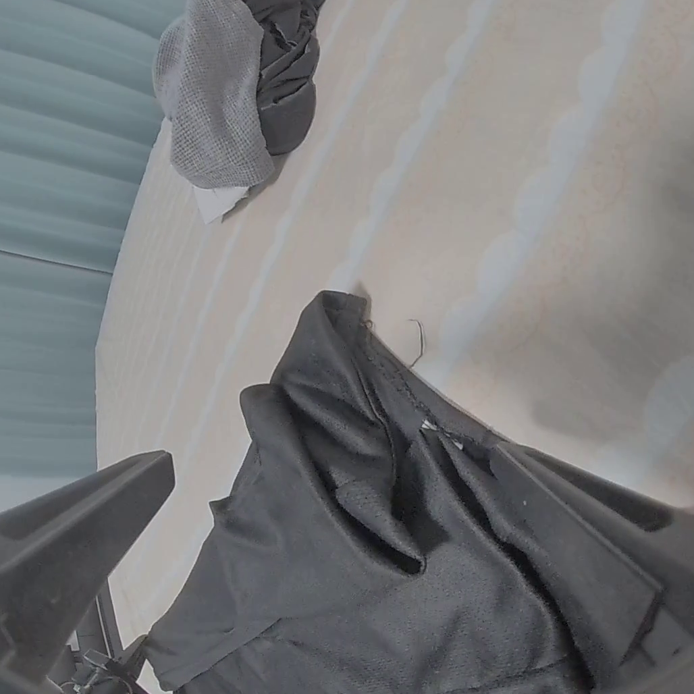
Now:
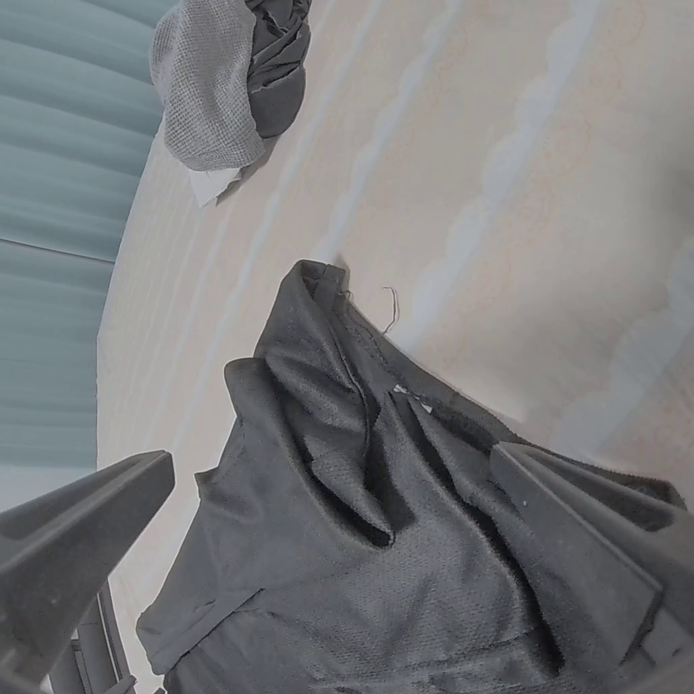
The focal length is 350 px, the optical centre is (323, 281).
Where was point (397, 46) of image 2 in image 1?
[416, 66]
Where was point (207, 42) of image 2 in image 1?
[215, 56]
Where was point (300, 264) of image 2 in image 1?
[322, 295]
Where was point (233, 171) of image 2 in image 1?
[242, 190]
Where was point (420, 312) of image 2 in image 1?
[449, 348]
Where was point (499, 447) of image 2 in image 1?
on the gripper
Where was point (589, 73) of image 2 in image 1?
[623, 107]
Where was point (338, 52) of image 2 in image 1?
[351, 68]
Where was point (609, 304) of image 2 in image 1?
[644, 346]
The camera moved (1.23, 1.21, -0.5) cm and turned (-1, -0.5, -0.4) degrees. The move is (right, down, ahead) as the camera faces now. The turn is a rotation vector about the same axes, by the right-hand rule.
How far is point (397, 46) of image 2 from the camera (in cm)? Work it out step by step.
Same point in image 1: (416, 66)
Lens distortion: too large to triangulate
Depth ≈ 18.1 cm
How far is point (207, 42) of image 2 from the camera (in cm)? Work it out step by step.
Same point in image 1: (215, 56)
Lens distortion: too large to triangulate
Depth ≈ 24.1 cm
